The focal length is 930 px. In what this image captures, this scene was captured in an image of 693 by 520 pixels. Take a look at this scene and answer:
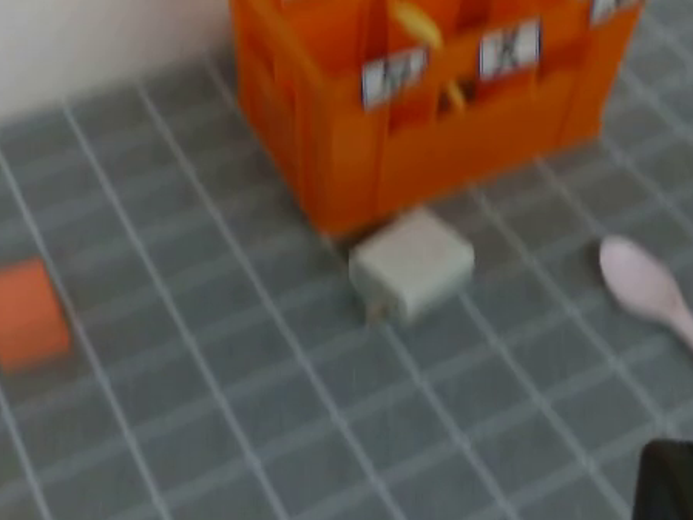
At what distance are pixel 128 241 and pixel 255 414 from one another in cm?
13.8

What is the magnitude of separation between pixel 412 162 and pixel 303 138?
0.216ft

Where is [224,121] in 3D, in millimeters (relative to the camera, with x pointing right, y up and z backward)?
(-79, 90, -604)

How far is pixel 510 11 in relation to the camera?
51.3cm

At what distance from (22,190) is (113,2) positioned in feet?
0.420

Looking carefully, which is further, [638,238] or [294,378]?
[638,238]

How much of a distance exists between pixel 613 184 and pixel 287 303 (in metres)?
0.215

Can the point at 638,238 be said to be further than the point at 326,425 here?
Yes

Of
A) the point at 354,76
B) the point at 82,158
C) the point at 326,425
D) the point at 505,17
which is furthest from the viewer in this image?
the point at 82,158

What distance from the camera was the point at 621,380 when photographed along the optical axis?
1.612ft

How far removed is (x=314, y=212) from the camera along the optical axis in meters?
0.542

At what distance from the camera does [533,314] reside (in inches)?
20.31

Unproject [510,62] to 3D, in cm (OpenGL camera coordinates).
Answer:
(8.4, 10.2, -48.4)

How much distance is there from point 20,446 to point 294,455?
5.35 inches

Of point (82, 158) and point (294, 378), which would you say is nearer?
point (294, 378)

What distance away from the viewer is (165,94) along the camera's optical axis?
61.7 cm

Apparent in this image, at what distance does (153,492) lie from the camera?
45.2 centimetres

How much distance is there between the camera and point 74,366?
1.621ft

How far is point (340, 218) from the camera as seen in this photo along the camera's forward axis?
21.16 inches

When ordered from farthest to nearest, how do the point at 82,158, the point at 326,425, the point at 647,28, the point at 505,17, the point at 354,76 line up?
the point at 647,28 > the point at 82,158 > the point at 505,17 > the point at 326,425 > the point at 354,76

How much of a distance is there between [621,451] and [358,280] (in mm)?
163

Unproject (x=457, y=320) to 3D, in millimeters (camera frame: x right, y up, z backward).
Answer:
(61, -33, -513)

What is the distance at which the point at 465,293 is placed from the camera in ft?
1.717
